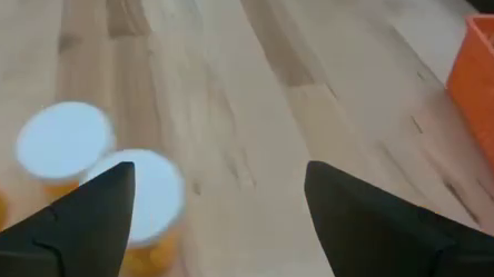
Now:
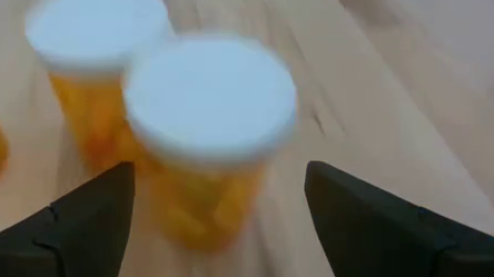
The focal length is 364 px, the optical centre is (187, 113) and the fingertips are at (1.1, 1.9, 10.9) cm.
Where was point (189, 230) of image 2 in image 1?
[135, 268]
